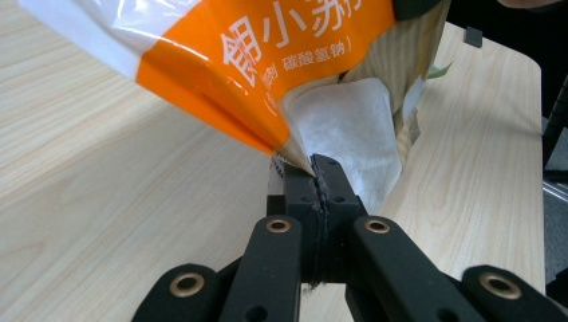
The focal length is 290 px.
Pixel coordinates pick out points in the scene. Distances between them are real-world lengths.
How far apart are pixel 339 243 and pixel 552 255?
4.202 feet

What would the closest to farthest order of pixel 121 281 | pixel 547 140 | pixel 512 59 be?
1. pixel 121 281
2. pixel 547 140
3. pixel 512 59

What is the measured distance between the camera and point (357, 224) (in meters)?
0.073

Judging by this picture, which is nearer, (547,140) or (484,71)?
(547,140)

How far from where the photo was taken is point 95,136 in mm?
177

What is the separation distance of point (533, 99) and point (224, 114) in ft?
1.177

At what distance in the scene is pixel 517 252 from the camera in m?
0.178

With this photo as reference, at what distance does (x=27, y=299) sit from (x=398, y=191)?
0.658 feet

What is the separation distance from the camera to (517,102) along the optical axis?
0.287 m

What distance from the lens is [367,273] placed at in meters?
0.062

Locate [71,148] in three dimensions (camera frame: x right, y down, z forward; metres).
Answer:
(-0.124, -0.007, 0.169)

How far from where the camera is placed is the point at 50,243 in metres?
0.136

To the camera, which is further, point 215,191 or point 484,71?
point 484,71

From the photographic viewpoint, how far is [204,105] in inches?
2.61

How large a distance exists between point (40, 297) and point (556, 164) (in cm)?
173.1

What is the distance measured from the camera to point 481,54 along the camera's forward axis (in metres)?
0.340

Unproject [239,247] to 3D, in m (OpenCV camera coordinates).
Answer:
(-0.023, 0.045, 0.151)
